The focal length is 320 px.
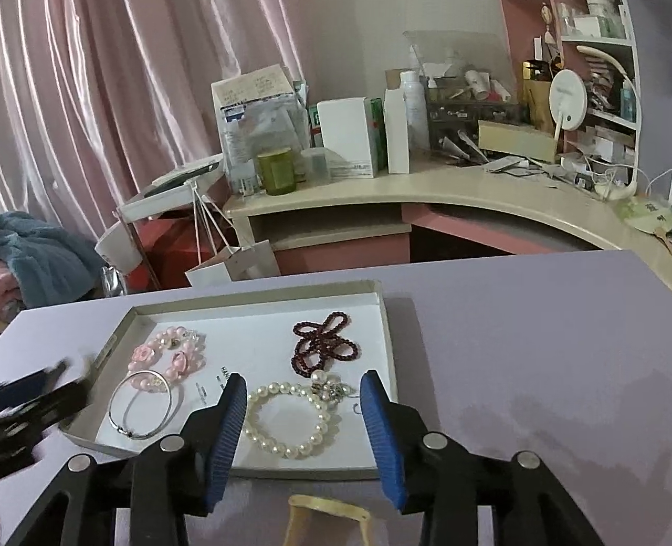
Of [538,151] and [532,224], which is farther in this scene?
[538,151]

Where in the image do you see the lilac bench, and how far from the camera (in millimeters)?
[541,357], 239 millimeters

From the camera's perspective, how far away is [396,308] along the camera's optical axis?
1.063 feet

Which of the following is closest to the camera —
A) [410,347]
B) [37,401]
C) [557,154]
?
[37,401]

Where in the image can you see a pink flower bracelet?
[168, 352]

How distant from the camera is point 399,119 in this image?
0.661 meters

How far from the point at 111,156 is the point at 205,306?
2.896 ft

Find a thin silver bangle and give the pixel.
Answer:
(142, 405)

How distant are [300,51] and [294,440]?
3.079 ft

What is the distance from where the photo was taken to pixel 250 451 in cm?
20.5

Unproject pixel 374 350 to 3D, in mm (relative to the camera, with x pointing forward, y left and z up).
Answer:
(276, -34, -67)

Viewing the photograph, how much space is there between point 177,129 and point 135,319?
0.763 metres

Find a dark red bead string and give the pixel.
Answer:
(324,344)

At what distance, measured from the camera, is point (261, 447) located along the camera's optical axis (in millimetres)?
208

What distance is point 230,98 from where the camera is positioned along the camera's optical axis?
0.707 meters

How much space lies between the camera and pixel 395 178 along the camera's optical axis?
0.712 m

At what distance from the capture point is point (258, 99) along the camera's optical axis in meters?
0.715

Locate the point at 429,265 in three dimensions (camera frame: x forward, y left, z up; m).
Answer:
(0.378, -0.112, 0.010)

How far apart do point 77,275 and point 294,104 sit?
0.955 metres

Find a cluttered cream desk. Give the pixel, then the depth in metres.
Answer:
(462, 195), 0.595 metres

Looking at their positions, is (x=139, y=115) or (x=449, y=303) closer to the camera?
(x=449, y=303)

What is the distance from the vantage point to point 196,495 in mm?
56

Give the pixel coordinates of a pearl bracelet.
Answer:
(292,420)
